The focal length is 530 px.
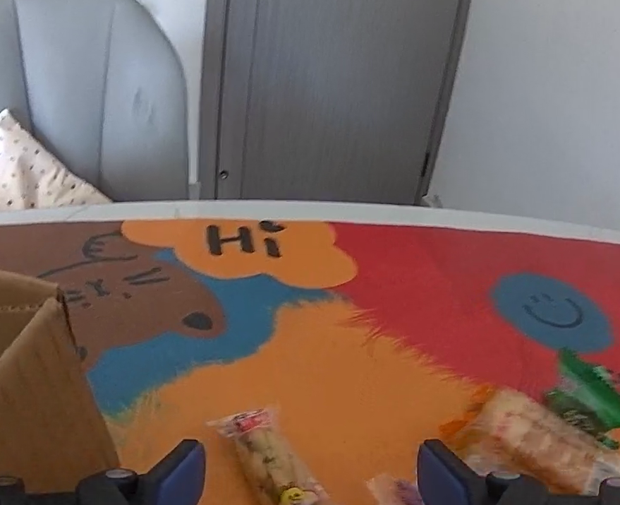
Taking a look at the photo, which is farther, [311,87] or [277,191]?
[277,191]

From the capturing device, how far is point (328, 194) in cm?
195.0

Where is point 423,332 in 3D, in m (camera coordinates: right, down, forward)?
(0.064, 0.044, 0.291)

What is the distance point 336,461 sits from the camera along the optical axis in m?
0.208

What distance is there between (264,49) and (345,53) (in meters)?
0.264

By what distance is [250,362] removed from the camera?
255 mm

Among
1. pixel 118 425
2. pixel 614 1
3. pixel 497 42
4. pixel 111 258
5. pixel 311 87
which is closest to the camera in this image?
pixel 118 425

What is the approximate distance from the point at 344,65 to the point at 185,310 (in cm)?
157.2

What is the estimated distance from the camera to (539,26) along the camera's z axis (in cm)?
121.2

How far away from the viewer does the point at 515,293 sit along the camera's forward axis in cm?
34.0

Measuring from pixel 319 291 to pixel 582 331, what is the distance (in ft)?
0.582

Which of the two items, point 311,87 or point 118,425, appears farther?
point 311,87

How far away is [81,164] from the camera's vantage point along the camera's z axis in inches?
29.35

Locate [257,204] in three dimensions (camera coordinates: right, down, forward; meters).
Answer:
(-0.040, -0.037, 0.402)

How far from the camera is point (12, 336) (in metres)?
0.136

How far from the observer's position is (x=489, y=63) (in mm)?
1500

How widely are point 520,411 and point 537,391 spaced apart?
0.057 meters
